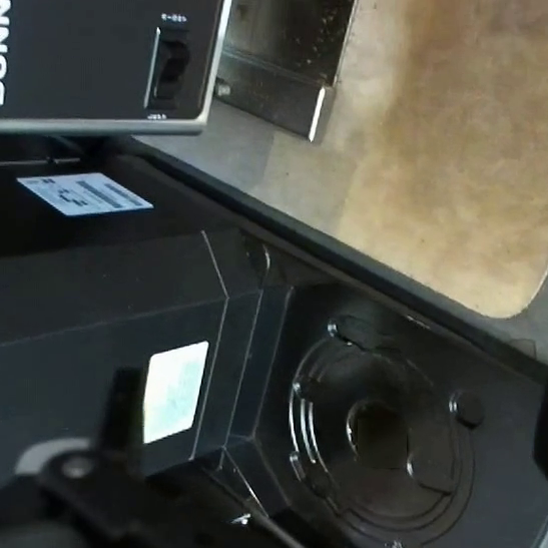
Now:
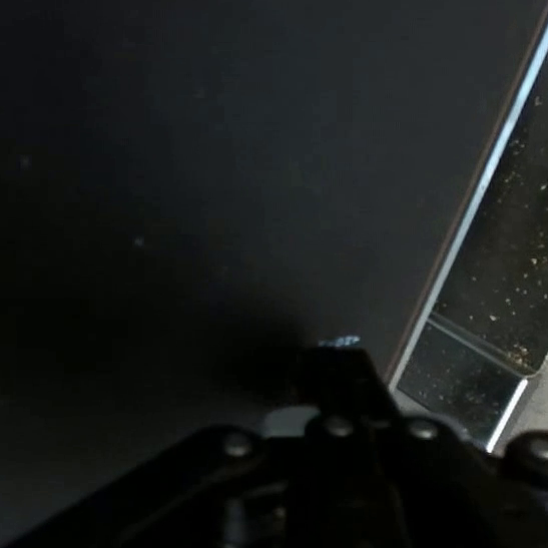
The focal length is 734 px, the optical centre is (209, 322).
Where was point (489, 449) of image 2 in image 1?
[311, 139]
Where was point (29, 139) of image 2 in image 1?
out of view
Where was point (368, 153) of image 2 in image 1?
out of view
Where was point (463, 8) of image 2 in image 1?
out of view
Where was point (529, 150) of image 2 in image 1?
out of view
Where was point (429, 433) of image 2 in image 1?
on the gripper
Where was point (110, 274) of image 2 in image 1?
out of view
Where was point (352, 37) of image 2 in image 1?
out of view
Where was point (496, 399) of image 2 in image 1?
[311, 107]
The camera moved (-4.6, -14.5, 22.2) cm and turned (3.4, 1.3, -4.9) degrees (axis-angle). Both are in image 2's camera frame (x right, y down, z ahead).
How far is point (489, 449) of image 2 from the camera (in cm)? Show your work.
In image 1: (311, 139)
Lens distortion: small
Corrected for the turn = (311, 139) rotated by (-3.4, -1.3, 4.9) degrees = (306, 194)
Disparity in y = 194 - 449 = -255 px
Pixels from centre = 194 - 322 = -128 px
Depth = (focal length × move down - pixels from centre × move ahead) / disparity = (734 × (-14.5) - (-128) × 22.2) / (-255) = (-10643 - (-2841.6)) / (-255) = -7801.4 / (-255) = 30.6 cm
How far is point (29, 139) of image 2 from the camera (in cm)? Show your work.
In image 1: out of view, so can't triangulate
Depth by eye ≈ 9.8 cm
